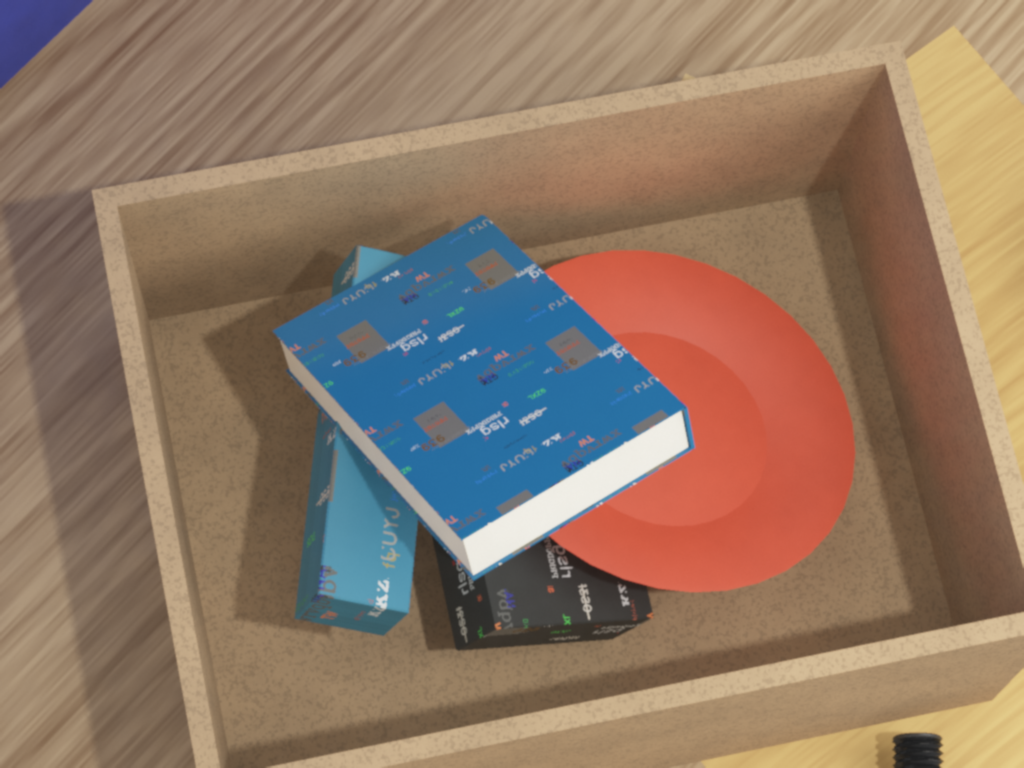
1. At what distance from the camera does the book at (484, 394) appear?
132 cm
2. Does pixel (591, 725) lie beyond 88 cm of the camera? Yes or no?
Yes
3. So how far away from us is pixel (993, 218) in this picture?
155 cm
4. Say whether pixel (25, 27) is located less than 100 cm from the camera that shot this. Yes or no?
No
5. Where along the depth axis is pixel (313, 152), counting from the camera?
136 cm
